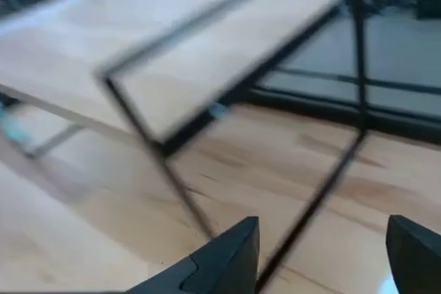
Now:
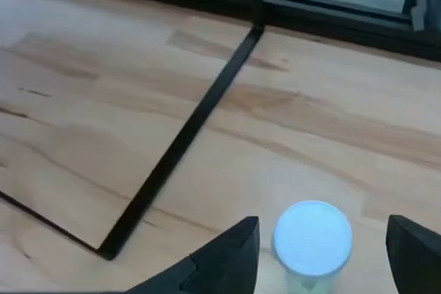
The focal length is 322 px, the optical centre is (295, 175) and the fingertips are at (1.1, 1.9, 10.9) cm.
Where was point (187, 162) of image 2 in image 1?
[309, 234]
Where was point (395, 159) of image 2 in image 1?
out of view
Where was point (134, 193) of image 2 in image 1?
[273, 255]
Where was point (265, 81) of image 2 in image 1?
[367, 175]
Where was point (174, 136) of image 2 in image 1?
[297, 213]
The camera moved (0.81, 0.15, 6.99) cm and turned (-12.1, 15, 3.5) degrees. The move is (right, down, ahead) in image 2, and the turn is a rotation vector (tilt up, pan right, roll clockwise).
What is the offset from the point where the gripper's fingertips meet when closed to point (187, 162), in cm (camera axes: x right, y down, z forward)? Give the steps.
In image 1: (309, 234)
Lens distortion: small
With the camera's turn undone = (309, 234) rotated by (12.1, -15, -3.5) degrees = (225, 167)
Disparity in x = 225 - 187 = 38 px
Pixels from centre = 225 - 295 = -70 px
Depth = (focal length × move right - pixels from centre × move ahead) / disparity = (322 × 0.81 - (-70) × 6.99) / 38 = (260.82 - (-489.3)) / 38 = 750.12 / 38 = 19.7 cm
Right of the camera = (x - centre x) × depth / focal length = (187 - 295) × 19.7 / 322 = -6.6 cm
Down from the camera = (y - centre y) × depth / focal length = (162 - 175) × 19.7 / 322 = -0.8 cm
Offset = (right, down, depth) - fingertips = (-6.6, -0.8, 19.7) - (1.1, 1.9, 10.9) = (-7.7, -2.7, 8.8) cm
Is that point where the fingertips would close? no
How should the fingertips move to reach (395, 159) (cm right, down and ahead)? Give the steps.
In image 1: out of view, so can't triangulate
Depth by eye ≈ 19.5 cm
Right of the camera = (x - centre x) × depth / focal length = (395 - 295) × 19.5 / 322 = 6.1 cm
Down from the camera = (y - centre y) × depth / focal length = (159 - 175) × 19.5 / 322 = -1.0 cm
Offset = (right, down, depth) - fingertips = (6.1, -1.0, 19.5) - (1.1, 1.9, 10.9) = (5.0, -2.9, 8.6) cm
Is that point where the fingertips would close? no
